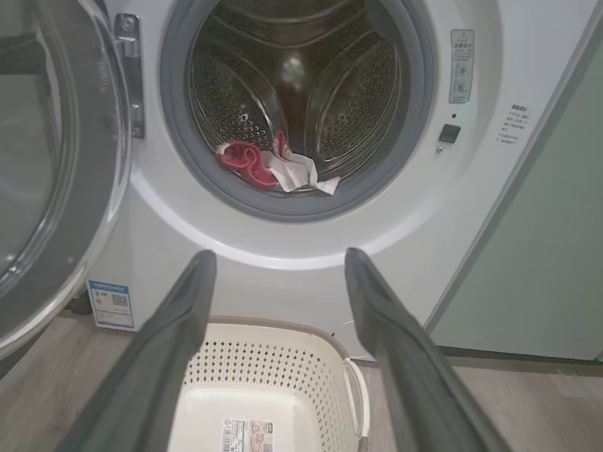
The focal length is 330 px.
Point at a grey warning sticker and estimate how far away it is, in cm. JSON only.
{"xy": [460, 34], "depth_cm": 37.1}
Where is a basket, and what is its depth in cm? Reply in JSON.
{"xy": [274, 405], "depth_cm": 58.9}
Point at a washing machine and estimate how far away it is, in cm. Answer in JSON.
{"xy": [407, 80], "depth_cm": 40.6}
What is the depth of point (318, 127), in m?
0.52
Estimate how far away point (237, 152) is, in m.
0.54
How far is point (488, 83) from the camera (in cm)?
39.0
